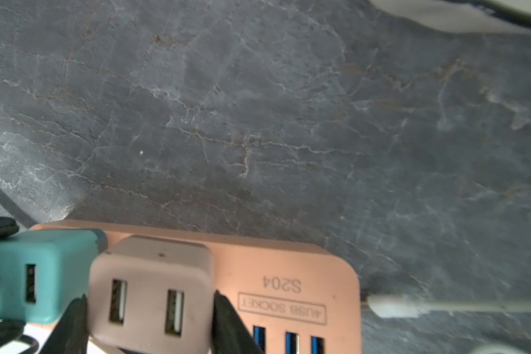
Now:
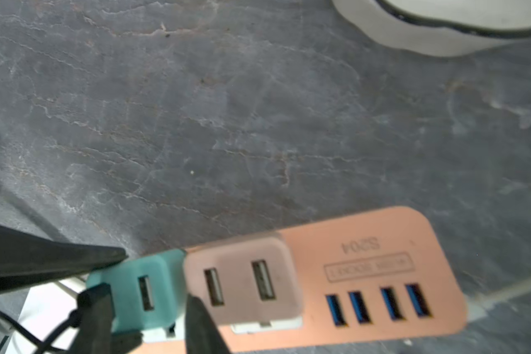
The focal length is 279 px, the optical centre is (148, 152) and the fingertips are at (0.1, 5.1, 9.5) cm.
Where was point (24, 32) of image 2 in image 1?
out of view
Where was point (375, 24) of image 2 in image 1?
out of view
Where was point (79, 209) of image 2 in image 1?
[15, 185]
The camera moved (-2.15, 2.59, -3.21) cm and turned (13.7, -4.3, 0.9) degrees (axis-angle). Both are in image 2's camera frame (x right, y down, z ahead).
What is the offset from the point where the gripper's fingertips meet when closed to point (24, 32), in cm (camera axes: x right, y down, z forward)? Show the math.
Same point in image 1: out of view, so can't triangulate
Estimated depth ≈ 26.5 cm
Right of the camera ≈ -11.8 cm
Down from the camera ≈ -10.6 cm
Offset = (right, down, depth) − fingertips = (-11.8, -10.6, 26.5) − (0.1, 5.1, 9.5) = (-11.9, -15.7, 17.0) cm
Between the fingers? no
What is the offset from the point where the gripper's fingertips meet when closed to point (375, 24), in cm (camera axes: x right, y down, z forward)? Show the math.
Same point in image 1: out of view, so can't triangulate
Estimated depth ≈ 14.3 cm
Right of the camera ≈ 11.7 cm
Down from the camera ≈ -6.1 cm
Offset = (right, down, depth) − fingertips = (11.7, -6.1, 14.3) − (0.1, 5.1, 9.5) = (11.6, -11.2, 4.8) cm
Between the fingers? no
